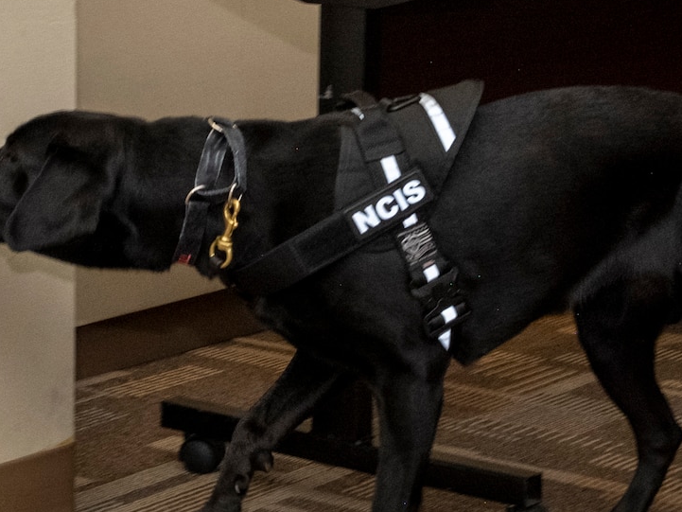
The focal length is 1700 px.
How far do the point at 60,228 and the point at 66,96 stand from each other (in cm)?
48

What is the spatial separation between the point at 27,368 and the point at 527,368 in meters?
1.32

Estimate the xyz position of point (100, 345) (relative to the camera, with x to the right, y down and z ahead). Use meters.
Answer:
(-0.49, 0.19, 3.49)

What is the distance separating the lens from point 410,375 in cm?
222

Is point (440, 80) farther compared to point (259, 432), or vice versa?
point (440, 80)

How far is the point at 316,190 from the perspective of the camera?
219 centimetres

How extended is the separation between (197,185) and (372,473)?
2.67 feet

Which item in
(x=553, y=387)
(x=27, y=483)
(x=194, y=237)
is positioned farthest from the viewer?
(x=553, y=387)

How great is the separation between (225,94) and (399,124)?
1.50 m

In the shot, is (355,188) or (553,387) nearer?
(355,188)

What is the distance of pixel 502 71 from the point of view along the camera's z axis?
3099 millimetres

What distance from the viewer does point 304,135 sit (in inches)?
87.8

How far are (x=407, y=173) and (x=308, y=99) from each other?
1777mm

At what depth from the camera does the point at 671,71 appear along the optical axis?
3.51 m

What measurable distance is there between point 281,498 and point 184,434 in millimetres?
290

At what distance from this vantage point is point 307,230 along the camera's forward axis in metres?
2.15

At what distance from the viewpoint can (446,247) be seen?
7.38ft

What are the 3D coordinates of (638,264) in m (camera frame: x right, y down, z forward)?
(0.42, 0.01, 2.42)

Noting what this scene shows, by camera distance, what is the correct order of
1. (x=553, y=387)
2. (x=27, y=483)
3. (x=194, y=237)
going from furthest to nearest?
(x=553, y=387), (x=27, y=483), (x=194, y=237)

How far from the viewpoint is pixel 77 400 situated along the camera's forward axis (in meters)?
3.29

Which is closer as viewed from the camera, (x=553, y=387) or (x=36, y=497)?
(x=36, y=497)

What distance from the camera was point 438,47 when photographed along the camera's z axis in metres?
2.90

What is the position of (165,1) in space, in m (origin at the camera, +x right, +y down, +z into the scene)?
(-0.36, -0.53, 3.52)
